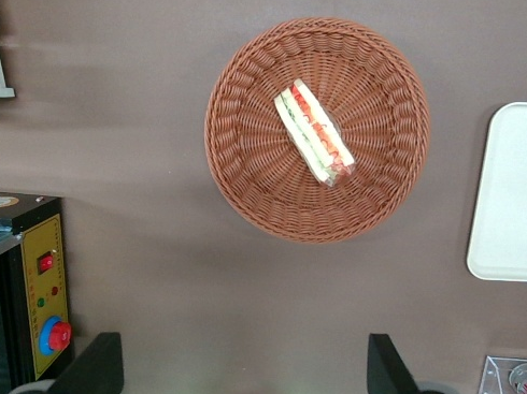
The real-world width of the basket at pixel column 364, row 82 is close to 28.9 centimeters.
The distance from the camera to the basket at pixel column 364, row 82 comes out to 56.3 centimeters.
